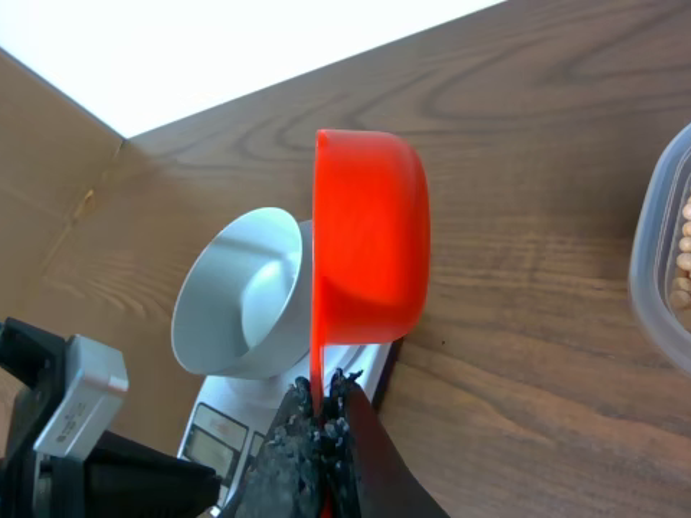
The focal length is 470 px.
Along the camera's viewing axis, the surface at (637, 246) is 0.176 meters out.
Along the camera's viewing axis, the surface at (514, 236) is 0.292 meters out.
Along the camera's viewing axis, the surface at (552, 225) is 0.281 meters out.
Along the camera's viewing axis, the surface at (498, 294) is 0.280 meters out.
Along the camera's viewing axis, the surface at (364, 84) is 0.486 meters out.
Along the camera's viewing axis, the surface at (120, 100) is 0.830 meters out.
